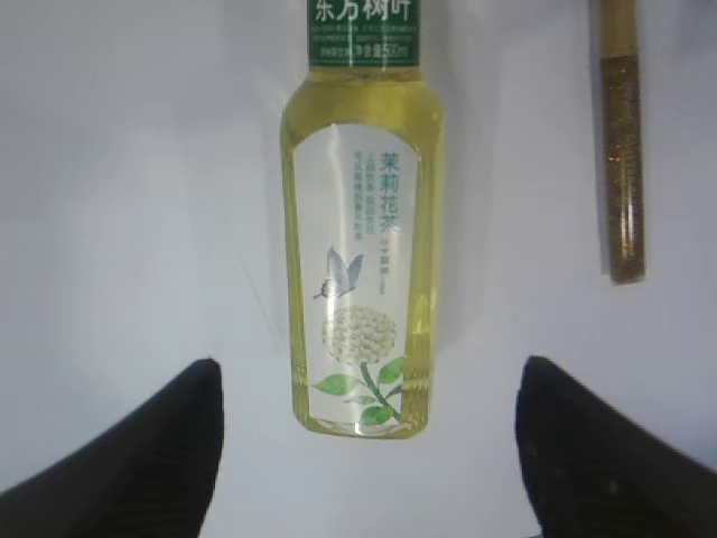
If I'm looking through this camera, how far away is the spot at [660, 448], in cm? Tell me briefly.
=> In this image, the depth of the spot at [660, 448] is roughly 8.3 centimeters.
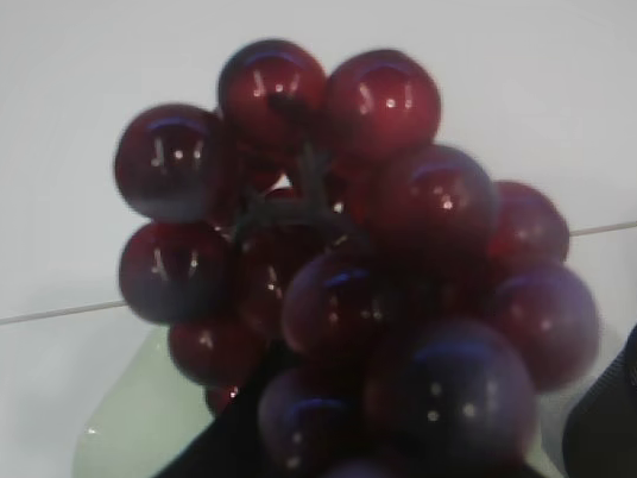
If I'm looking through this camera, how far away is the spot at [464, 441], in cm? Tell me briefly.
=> In this image, the depth of the spot at [464, 441] is roughly 6.8 centimeters.
